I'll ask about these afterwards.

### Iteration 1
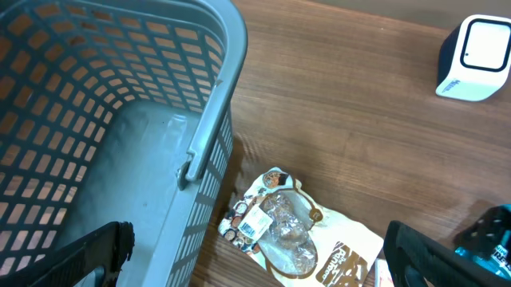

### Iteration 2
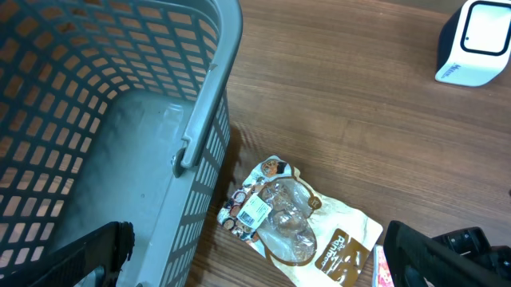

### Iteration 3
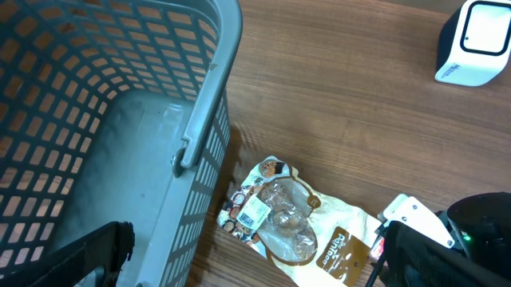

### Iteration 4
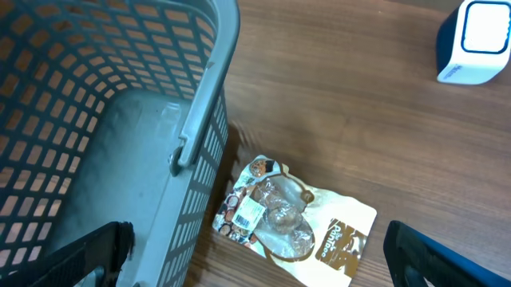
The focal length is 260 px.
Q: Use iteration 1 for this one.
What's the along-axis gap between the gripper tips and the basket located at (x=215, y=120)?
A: 4.5 in
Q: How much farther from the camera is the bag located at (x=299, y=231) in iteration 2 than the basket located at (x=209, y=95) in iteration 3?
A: 8.5 in
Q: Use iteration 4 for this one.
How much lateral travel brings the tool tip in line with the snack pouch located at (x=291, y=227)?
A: Right by 2.2 in
